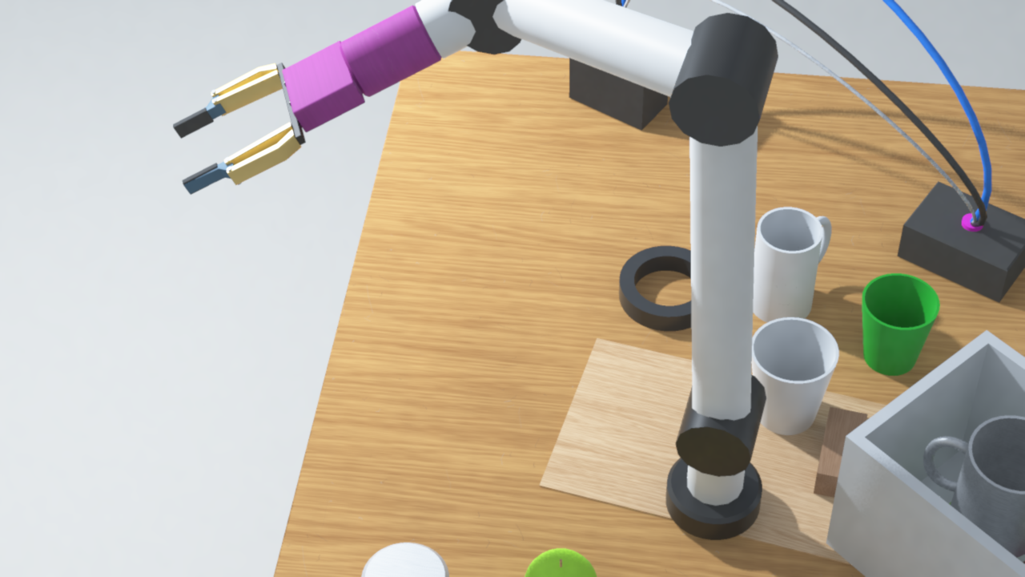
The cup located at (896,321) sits 2.00m from the camera.
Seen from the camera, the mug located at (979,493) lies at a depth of 1.66m.
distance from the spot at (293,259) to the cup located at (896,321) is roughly 1.57m
